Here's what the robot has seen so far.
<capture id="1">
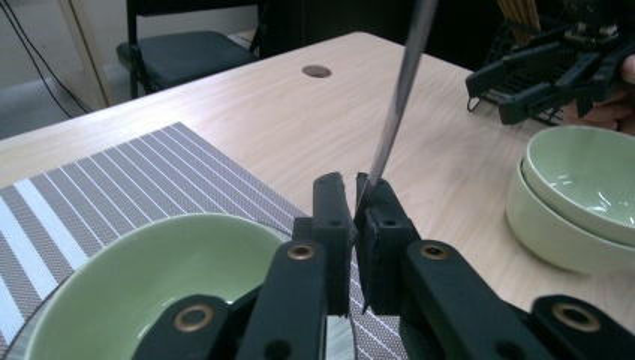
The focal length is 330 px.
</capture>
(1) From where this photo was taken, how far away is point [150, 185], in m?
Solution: 0.306
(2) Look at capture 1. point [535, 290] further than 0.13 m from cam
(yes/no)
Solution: yes
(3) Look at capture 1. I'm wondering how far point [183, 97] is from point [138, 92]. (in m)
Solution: 0.744
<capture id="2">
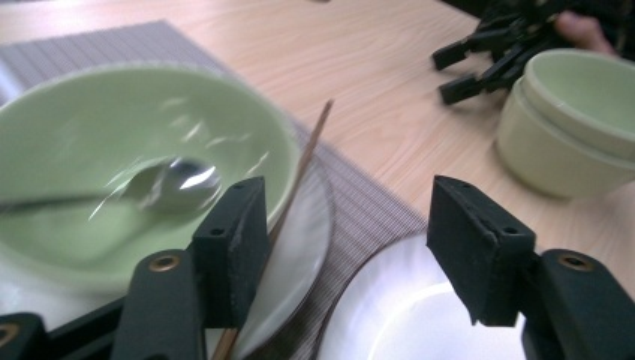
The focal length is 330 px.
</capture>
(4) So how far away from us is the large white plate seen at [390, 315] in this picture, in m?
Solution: 0.163
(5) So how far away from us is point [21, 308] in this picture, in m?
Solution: 0.151
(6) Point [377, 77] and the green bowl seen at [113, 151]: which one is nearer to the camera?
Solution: green bowl seen at [113, 151]
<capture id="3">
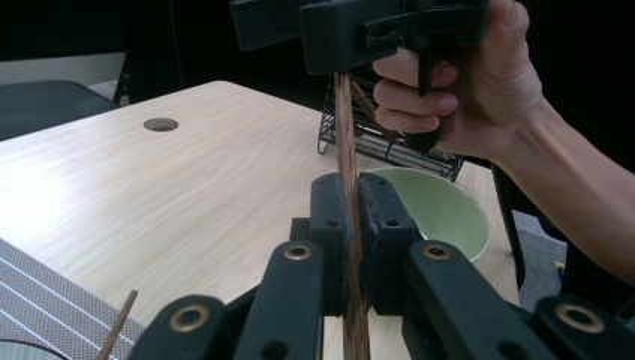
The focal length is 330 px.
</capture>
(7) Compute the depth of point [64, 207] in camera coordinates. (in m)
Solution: 0.318
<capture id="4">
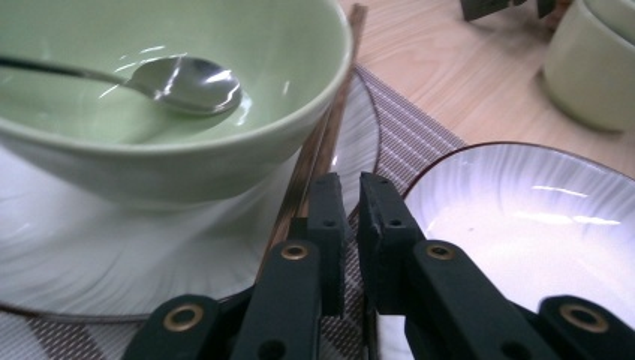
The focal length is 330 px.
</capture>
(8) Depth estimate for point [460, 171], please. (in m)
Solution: 0.145
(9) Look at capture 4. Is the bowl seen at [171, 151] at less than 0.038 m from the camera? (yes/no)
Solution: no
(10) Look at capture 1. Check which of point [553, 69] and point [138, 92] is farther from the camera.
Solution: point [138, 92]
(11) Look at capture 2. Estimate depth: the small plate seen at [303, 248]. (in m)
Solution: 0.176
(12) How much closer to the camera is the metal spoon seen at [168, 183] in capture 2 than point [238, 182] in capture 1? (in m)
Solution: 0.148
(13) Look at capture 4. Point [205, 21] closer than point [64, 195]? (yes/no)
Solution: no
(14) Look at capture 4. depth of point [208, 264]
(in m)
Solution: 0.132
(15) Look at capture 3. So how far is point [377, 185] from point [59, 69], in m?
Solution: 1.666
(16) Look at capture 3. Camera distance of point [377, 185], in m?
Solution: 0.099
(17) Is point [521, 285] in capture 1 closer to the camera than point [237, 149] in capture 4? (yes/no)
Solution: no
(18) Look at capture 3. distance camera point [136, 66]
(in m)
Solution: 1.033
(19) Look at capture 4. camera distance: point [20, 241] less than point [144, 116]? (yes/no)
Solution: yes
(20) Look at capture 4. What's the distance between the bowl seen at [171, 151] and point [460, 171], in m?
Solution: 0.121
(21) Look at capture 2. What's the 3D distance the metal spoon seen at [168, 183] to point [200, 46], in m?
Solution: 0.216
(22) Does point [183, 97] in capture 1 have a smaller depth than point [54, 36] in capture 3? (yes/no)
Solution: yes
